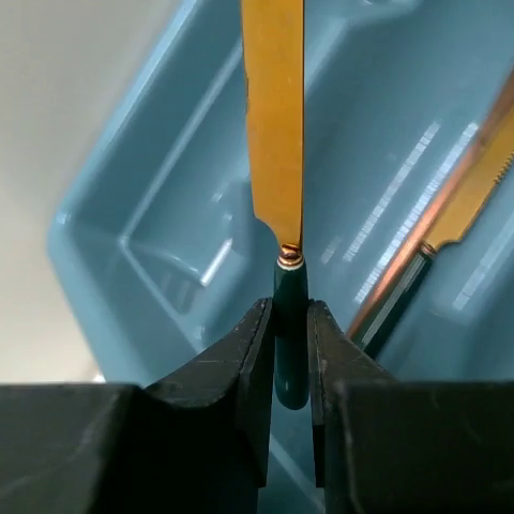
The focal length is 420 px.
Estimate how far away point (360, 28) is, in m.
0.178
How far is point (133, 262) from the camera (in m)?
0.241
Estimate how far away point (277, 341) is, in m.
0.136
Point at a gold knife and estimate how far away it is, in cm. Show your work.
Position in the image: (450, 214)
Opposite edges: (450, 174), (487, 198)
Span in the image = √((487 - 450)² + (198 - 174)²) = 44 px
True span ≈ 2.1 cm
Distance = focal length · true span / span in the image = 420 · 2.1 / 44 = 20.0 cm
